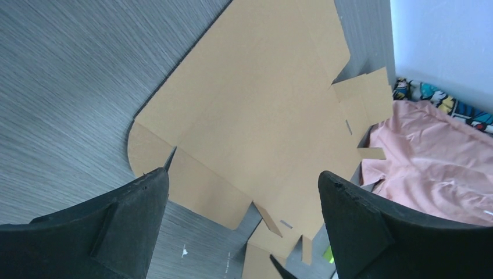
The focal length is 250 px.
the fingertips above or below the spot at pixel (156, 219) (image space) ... Above
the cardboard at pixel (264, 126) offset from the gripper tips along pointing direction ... 18.0 cm
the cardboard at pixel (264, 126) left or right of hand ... Right
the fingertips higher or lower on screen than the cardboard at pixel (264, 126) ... Lower
